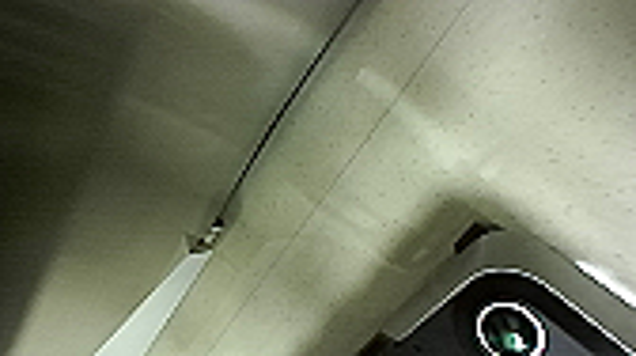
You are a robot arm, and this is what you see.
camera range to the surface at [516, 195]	59.0 cm
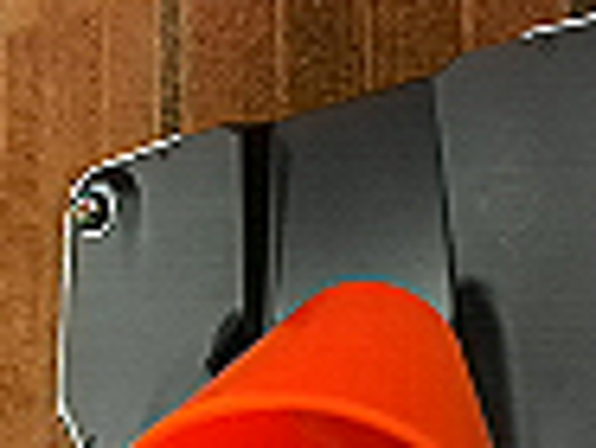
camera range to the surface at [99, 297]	61.1 cm
